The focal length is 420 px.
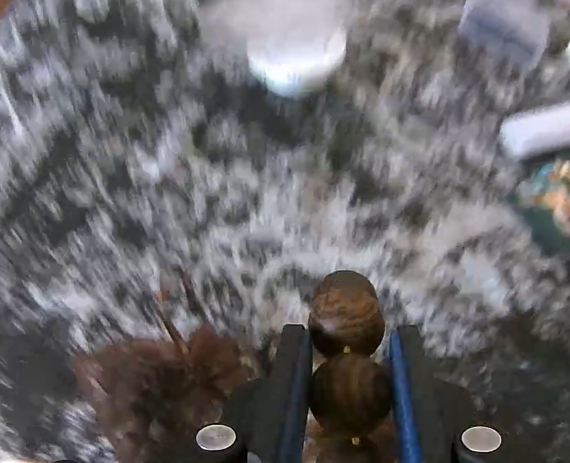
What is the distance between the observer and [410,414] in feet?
0.273

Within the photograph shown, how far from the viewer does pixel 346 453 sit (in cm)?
10.4

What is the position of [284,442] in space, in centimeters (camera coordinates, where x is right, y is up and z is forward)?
(-0.1, -4.1, 7.9)

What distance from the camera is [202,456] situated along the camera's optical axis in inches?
2.92

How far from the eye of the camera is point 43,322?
0.230 m

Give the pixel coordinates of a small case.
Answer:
(547, 129)

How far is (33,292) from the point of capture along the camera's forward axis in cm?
23.7

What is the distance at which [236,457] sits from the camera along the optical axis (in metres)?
0.076

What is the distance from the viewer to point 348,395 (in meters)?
0.102

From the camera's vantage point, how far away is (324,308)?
118mm

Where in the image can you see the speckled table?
(97,127)

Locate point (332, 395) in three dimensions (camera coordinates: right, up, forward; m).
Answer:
(0.011, -0.041, 0.103)
